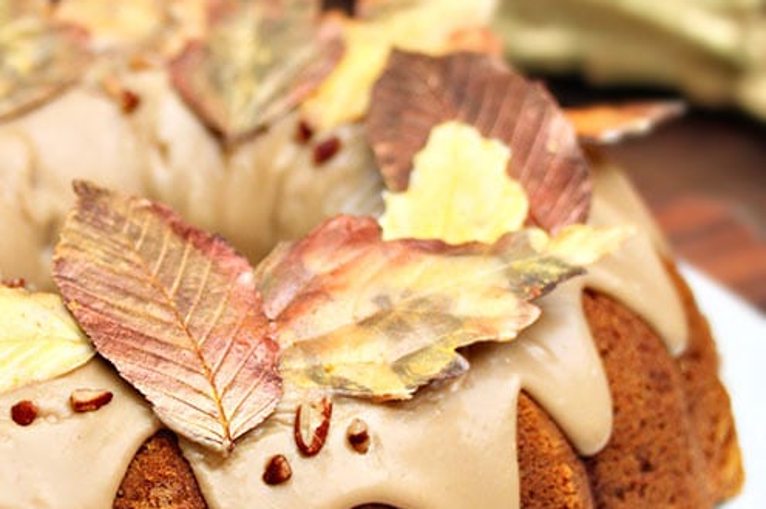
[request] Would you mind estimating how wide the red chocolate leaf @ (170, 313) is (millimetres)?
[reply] 36 mm.
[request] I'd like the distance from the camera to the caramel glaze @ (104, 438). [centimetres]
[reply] 79.8 cm.
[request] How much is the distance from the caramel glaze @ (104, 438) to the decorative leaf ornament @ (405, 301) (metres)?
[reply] 0.071 m.
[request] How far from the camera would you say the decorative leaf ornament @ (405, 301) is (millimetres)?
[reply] 810 mm.
